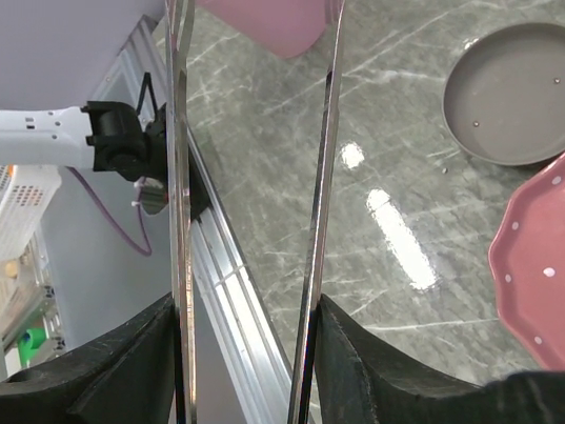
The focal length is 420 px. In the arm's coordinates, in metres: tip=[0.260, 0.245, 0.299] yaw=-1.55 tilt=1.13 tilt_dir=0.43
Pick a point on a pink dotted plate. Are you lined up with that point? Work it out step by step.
Pink dotted plate: at (540, 251)
Going straight down, the gripper lands at: (464, 295)
Error right in the picture ≈ 0.060 m
Error up in the picture ≈ 0.035 m
Picture right, in the arm's axes = (cos(yaw), sin(yaw)) = (cos(-1.55), sin(-1.55)) = (0.021, -1.000)
Picture up, in the arm's axes = (-sin(yaw), cos(yaw)) = (1.000, 0.021)
Move = error right · picture right + error up · picture up = 0.060 · (0.021, -1.000) + 0.035 · (1.000, 0.021) = (0.036, -0.059) m
Goal = tip + move = (0.260, 0.245) + (0.036, -0.059) = (0.296, 0.186) m
Length of the move = √(0.036² + (-0.059)²) = 0.069 m
Lined up (within 0.02 m)? 0.069 ≥ 0.02, so no
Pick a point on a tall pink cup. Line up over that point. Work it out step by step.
Tall pink cup: at (285, 26)
Going straight down, the gripper lands at: (464, 295)
Error right in the picture ≈ -0.153 m
Error up in the picture ≈ 0.291 m
Picture right, in the arm's axes = (cos(yaw), sin(yaw)) = (cos(-1.55), sin(-1.55)) = (0.021, -1.000)
Picture up, in the arm's axes = (-sin(yaw), cos(yaw)) = (1.000, 0.021)
Move = error right · picture right + error up · picture up = -0.153 · (0.021, -1.000) + 0.291 · (1.000, 0.021) = (0.288, 0.159) m
Goal = tip + move = (0.260, 0.245) + (0.288, 0.159) = (0.548, 0.404) m
Length of the move = √(0.288² + 0.159²) = 0.329 m
Lined up already (within 0.02 m)? 0.329 ≥ 0.02, so no
